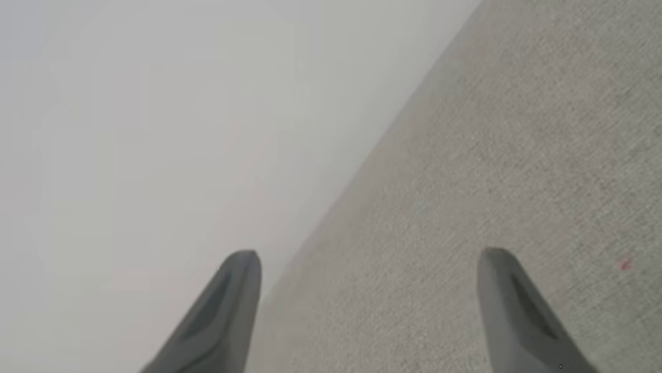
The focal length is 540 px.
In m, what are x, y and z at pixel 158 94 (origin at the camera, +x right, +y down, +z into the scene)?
(-0.194, -0.104, 0.619)

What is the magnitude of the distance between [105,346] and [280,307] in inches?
15.37

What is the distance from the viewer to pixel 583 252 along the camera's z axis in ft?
0.626

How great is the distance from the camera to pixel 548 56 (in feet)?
0.823

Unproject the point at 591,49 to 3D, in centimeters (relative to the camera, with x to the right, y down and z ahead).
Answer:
(11.2, -5.9, 22.4)

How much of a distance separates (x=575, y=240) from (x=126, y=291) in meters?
0.699

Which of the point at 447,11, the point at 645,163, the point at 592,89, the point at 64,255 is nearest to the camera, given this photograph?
the point at 645,163

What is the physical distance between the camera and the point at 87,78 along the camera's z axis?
0.608 meters

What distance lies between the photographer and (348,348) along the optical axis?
329 mm

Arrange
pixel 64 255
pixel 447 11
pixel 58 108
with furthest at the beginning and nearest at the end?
pixel 64 255 > pixel 58 108 > pixel 447 11

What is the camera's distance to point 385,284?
0.315 m

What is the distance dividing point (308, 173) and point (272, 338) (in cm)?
24.9

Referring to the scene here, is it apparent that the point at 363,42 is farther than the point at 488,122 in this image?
Yes

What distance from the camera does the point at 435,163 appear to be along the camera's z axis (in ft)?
1.033

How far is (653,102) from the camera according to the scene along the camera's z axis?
0.185 metres

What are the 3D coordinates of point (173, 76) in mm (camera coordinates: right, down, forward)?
(-173, -121, 604)

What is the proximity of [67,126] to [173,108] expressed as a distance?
0.429 feet

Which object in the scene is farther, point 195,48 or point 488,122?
point 195,48

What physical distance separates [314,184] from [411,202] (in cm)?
36.7

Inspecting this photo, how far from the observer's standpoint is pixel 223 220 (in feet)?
2.387

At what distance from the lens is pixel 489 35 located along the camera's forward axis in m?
0.321

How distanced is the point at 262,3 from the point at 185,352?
1.684 feet

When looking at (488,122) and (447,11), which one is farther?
(447,11)
